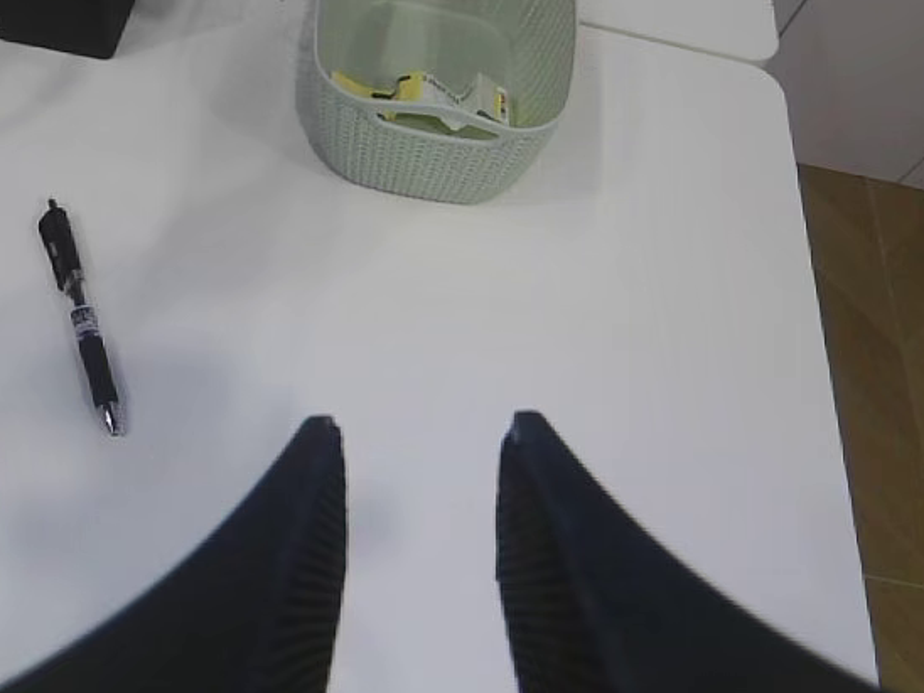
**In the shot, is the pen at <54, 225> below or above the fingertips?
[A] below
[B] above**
B

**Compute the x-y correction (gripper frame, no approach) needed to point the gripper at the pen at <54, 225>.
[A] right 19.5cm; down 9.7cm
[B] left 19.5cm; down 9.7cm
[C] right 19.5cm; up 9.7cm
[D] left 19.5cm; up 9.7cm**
B

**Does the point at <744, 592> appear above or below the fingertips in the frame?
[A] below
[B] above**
A

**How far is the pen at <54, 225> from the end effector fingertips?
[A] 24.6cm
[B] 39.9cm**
B

